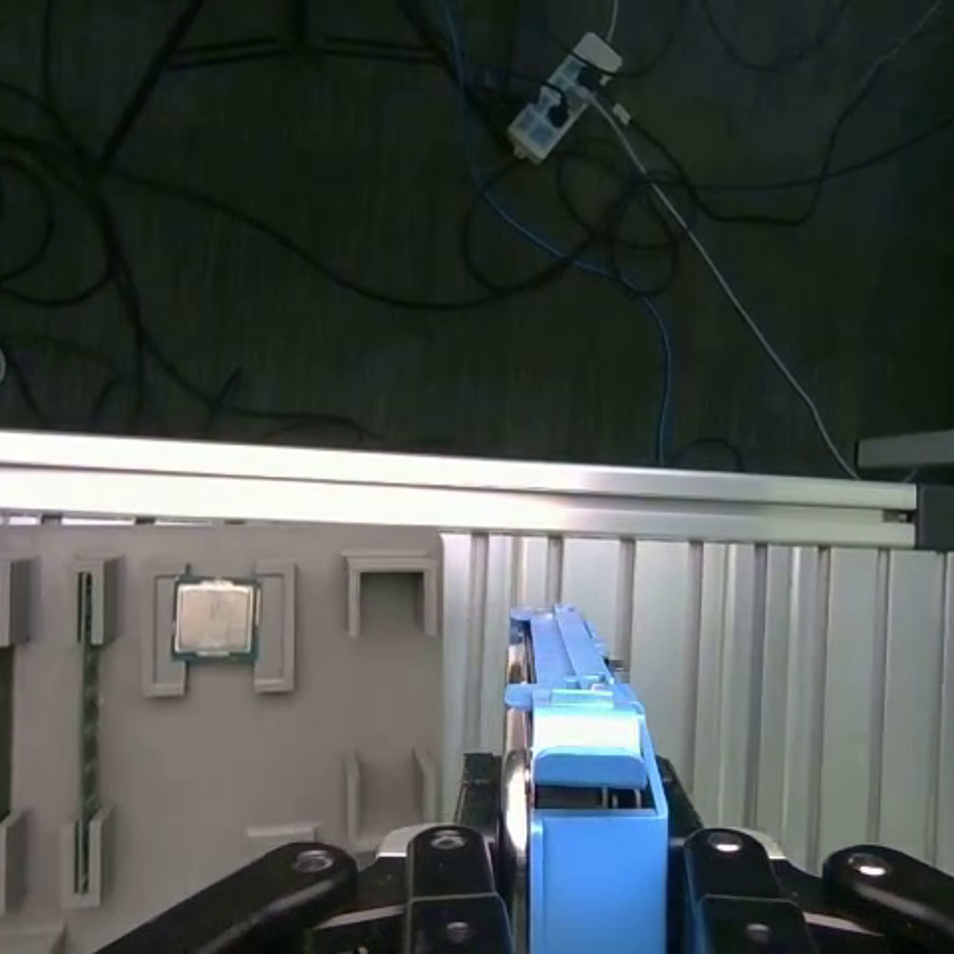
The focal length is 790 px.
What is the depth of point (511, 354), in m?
1.196
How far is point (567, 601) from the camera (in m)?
0.403
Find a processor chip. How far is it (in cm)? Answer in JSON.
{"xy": [215, 611], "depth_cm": 34.8}
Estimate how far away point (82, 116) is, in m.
1.074
